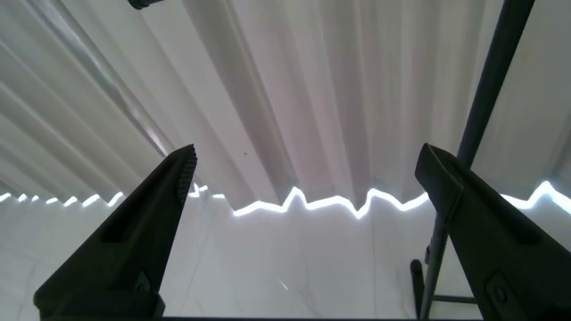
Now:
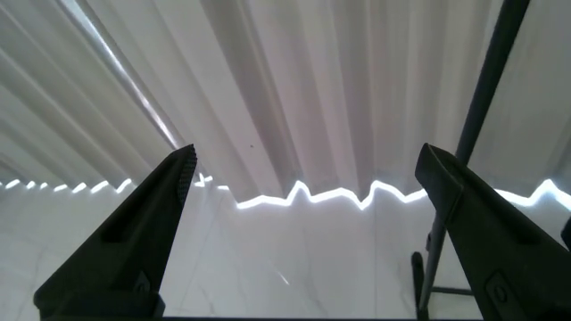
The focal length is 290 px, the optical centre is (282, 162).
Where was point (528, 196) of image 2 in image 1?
[526, 199]
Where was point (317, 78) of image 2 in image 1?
[309, 86]
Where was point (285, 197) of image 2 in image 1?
[281, 204]
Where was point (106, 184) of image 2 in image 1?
[97, 197]
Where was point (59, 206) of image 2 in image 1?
[52, 219]
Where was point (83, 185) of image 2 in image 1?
[74, 199]
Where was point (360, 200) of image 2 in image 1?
[357, 208]
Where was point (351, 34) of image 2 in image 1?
[342, 41]
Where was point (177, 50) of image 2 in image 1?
[165, 60]
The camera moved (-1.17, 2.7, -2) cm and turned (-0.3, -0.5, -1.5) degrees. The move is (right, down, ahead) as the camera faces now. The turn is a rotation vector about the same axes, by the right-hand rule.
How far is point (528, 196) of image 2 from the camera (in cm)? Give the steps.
In image 1: (526, 199)
Lens distortion: small
Without the rotation = (526, 199) rotated by (0.3, 0.5, 1.5) degrees = (529, 204)
Shift in y = 204 - 196 = 8 px, too small to triangulate
Estimated depth ~ 105.2 cm
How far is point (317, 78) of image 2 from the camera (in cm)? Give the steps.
In image 1: (309, 86)
Lens distortion: small
Without the rotation = (309, 86) rotated by (0.3, 0.5, 1.5) degrees = (314, 85)
Shift in y = 85 - 78 = 7 px, too small to triangulate
Estimated depth ~ 90.3 cm
